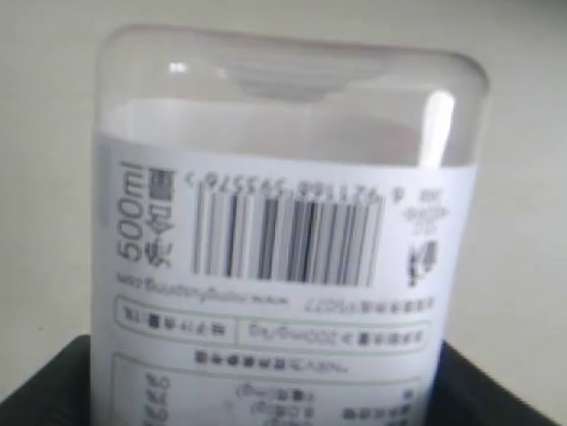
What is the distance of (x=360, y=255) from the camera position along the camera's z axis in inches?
3.14

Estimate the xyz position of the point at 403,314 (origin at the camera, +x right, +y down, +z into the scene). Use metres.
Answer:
(0.017, 0.014, 0.084)

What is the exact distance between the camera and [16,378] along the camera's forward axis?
9.86 inches

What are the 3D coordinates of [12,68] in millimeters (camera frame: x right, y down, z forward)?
(-102, -54, 217)

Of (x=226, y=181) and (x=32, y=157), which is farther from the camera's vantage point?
(x=32, y=157)

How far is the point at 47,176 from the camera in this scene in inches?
9.04

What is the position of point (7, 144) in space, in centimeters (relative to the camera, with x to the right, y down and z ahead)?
(-10.7, -2.7, 22.4)

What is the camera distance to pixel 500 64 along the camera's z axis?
241 mm

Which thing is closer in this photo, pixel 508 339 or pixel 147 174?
pixel 147 174

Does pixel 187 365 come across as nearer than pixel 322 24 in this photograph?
Yes

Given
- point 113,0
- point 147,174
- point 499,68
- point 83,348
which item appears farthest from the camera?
point 499,68

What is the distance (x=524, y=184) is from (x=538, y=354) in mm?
82

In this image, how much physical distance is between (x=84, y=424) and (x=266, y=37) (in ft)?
0.54

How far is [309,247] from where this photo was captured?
0.257 feet

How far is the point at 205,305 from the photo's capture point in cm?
8.0

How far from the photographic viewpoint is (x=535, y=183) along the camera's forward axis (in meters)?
0.26

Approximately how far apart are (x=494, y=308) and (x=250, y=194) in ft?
0.73

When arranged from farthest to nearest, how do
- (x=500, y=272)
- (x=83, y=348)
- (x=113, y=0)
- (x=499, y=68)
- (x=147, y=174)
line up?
(x=500, y=272) → (x=499, y=68) → (x=113, y=0) → (x=83, y=348) → (x=147, y=174)

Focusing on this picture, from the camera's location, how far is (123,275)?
0.08 meters

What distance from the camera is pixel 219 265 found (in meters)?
0.08

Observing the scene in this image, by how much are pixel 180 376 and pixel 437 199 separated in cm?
4.3

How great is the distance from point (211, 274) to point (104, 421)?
3.2 cm

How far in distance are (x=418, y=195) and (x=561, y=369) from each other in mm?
244
